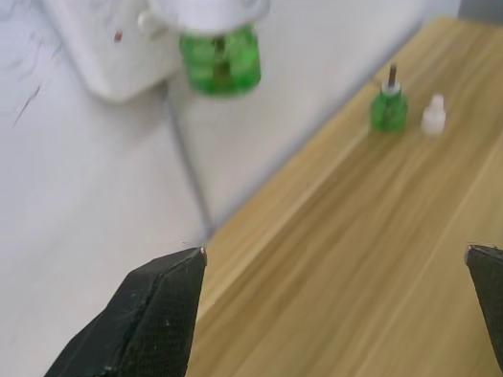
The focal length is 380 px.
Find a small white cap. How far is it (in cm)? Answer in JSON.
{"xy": [433, 112], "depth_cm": 43.2}
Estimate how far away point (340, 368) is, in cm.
30.6
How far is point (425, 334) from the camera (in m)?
0.31
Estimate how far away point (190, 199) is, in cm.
35.1
